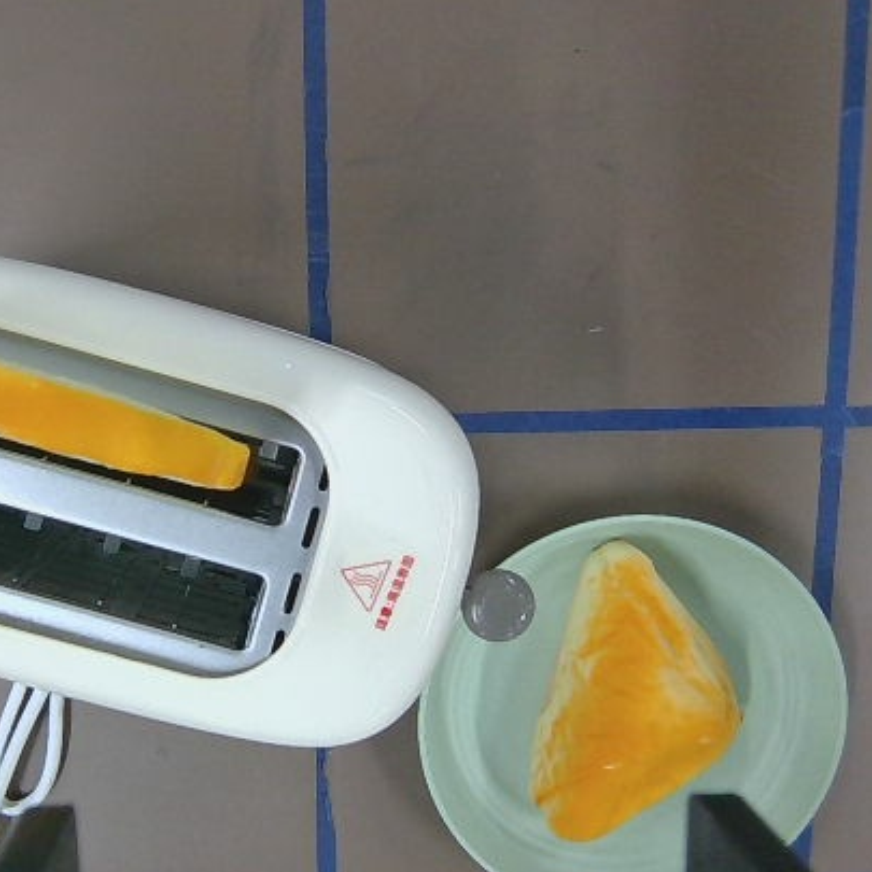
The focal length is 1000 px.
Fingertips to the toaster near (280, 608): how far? 15.9 cm
